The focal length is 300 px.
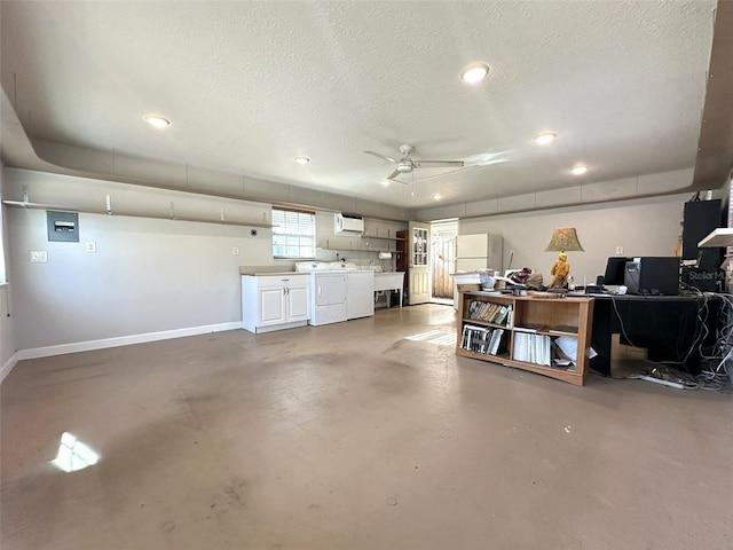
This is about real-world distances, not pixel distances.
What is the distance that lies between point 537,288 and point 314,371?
2.63 meters

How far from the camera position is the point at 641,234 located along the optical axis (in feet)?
16.9

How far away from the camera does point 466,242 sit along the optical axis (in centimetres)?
684

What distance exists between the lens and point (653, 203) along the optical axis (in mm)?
5055

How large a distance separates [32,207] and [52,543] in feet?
12.6

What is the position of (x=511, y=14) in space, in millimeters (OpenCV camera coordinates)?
(805, -1447, 1687)

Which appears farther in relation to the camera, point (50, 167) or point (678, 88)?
point (50, 167)

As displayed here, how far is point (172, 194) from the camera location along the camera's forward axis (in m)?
4.44

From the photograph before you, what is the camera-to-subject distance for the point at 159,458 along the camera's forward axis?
174 centimetres

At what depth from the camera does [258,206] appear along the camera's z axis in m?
5.30

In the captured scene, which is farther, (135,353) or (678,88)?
(135,353)

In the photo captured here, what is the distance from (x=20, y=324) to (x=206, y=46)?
151 inches

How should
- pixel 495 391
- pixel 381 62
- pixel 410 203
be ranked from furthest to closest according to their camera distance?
pixel 410 203
pixel 495 391
pixel 381 62

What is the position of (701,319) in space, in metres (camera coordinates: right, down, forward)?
(3.31, 0.44, 3.00)

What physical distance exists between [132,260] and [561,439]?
16.7 feet

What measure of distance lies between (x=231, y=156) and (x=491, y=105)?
10.4ft

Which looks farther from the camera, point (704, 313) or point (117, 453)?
point (704, 313)

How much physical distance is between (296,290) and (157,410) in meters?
3.01

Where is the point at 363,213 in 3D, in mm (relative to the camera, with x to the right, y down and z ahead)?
(-65, -1401, 6945)

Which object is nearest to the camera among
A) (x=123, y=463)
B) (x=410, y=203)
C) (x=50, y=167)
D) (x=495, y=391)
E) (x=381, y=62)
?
(x=123, y=463)

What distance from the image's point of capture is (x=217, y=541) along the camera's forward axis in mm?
1202

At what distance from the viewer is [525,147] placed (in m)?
3.67

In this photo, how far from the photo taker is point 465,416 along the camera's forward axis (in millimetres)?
2193
